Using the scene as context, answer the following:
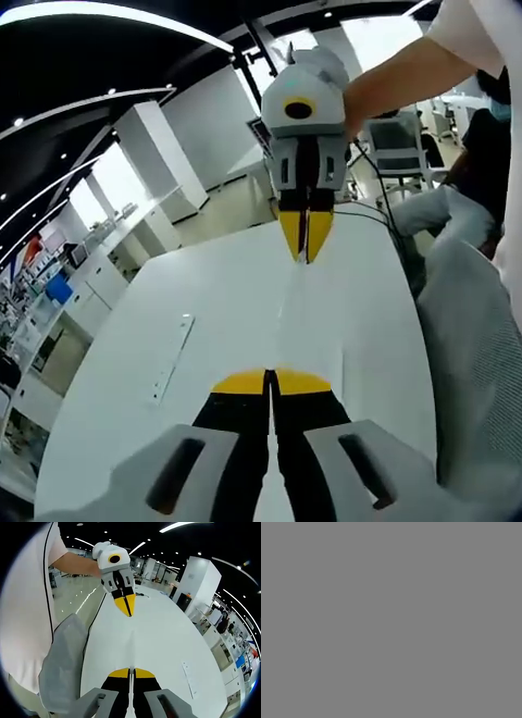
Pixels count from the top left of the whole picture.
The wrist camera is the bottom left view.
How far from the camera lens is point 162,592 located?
1.734 metres

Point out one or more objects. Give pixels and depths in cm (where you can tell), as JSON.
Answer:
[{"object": "bag", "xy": [131, 644], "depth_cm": 49.0}, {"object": "strip", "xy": [190, 679], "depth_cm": 37.1}, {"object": "white shirt", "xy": [28, 603]}, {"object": "black cable", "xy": [90, 624]}, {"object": "table", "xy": [163, 640], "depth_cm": 58.2}]

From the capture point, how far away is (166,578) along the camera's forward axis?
19.202 feet

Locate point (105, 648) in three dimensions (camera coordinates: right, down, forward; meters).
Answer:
(-0.131, 0.113, 0.429)

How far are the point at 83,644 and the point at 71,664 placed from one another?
14.0 cm

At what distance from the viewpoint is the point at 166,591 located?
208.58 inches

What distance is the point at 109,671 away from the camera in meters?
0.344

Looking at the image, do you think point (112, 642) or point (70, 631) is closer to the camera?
point (70, 631)

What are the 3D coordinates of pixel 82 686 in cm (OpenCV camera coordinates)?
(-20.1, 24.6, 25.4)

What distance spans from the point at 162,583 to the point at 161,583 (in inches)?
6.44

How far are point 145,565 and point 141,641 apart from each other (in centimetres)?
706.2

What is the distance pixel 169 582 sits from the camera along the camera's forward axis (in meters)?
5.849

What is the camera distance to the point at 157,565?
5378 mm

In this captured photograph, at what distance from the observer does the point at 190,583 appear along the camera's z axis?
213.8 centimetres

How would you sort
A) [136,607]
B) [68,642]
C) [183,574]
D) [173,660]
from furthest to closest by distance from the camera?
[183,574] → [136,607] → [173,660] → [68,642]

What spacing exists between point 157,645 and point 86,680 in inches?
17.74

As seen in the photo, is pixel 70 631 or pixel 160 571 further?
pixel 160 571

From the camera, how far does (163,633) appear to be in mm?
640
